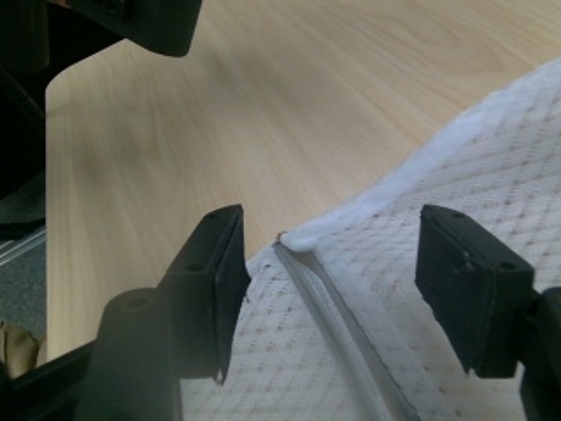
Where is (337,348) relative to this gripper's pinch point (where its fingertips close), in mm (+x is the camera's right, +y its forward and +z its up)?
(5, 15, -40)

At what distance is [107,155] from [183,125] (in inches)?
2.09

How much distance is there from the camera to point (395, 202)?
0.15 metres

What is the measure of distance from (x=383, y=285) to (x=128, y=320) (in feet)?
0.32

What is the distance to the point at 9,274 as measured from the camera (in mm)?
1220

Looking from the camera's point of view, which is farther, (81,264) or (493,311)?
(81,264)

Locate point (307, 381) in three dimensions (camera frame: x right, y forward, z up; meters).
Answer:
(0.009, 0.124, -0.056)

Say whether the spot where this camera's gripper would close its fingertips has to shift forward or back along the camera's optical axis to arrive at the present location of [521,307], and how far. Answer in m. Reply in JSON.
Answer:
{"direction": "back", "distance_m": 0.046}

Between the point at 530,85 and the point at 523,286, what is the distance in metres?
0.10

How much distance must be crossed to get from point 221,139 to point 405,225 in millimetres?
120

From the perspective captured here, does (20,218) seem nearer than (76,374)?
No

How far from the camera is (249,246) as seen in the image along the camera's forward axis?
0.17 meters

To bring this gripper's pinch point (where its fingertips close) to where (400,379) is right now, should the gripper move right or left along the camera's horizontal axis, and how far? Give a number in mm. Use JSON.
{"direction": "right", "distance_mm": 23}

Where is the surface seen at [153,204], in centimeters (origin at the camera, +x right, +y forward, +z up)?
(-6.8, 20.9, 0.3)

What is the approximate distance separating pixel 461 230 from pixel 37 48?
216 millimetres

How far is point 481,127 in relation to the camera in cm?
13.4

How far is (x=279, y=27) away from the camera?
27.5 centimetres

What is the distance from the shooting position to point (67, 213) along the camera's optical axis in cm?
22.8

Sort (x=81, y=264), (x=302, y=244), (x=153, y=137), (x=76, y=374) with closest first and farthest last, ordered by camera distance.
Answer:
(x=76, y=374)
(x=302, y=244)
(x=81, y=264)
(x=153, y=137)

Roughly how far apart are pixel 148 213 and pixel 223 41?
0.15m

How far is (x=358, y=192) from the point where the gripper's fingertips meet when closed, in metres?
0.07

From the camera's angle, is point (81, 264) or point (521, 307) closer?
point (521, 307)

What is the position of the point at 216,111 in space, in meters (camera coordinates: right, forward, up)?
(-0.039, 0.238, 0.061)

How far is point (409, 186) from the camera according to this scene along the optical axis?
14.6cm

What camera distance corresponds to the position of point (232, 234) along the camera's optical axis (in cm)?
8.9

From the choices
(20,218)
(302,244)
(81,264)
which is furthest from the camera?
(20,218)

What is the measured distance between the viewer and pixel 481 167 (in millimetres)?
134
